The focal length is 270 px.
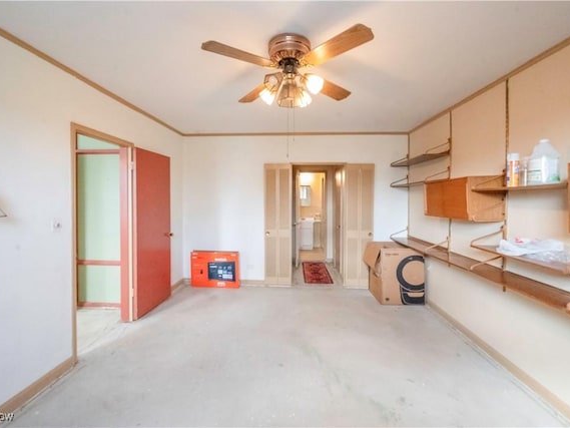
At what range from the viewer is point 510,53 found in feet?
6.58

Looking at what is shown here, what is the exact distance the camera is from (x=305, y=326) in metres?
3.02

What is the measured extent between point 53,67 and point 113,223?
184 cm

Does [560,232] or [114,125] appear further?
[114,125]

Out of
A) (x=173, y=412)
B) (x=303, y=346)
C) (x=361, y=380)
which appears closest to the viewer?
(x=173, y=412)

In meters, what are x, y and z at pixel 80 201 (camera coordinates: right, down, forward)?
(-2.61, -0.15, 3.34)

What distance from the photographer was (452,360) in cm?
241

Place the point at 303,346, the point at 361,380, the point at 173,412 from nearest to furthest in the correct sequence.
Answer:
the point at 173,412 < the point at 361,380 < the point at 303,346

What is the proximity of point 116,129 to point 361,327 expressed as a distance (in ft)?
11.2

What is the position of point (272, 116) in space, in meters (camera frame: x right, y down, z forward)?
(-0.16, -1.27, 3.48)

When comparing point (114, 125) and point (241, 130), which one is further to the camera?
point (241, 130)

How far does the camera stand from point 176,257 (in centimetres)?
422

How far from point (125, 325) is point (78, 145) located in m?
2.26

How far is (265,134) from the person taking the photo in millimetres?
4353

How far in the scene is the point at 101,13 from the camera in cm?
154

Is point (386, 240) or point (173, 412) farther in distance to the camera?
point (386, 240)

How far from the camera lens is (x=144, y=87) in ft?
8.36

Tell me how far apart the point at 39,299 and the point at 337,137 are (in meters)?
4.02

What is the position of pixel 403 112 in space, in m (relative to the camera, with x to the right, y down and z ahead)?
(1.46, -1.25, 3.35)

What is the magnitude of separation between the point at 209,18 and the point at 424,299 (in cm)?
391

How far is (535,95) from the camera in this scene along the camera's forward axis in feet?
6.77

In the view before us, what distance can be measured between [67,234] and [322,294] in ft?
10.5

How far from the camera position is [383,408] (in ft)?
6.08
